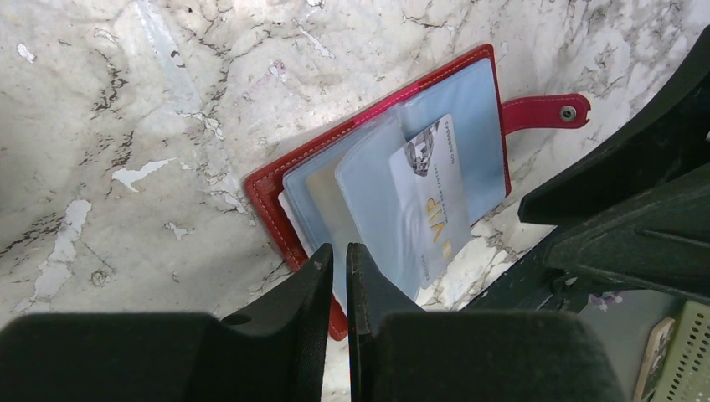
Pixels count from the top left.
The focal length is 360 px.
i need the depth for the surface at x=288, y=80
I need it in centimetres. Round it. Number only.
15
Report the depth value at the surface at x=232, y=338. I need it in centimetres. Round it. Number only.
4
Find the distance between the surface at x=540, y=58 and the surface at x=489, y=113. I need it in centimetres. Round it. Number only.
7
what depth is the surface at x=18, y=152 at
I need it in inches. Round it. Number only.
4
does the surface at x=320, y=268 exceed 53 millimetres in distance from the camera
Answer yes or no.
yes
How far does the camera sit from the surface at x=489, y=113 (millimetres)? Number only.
211
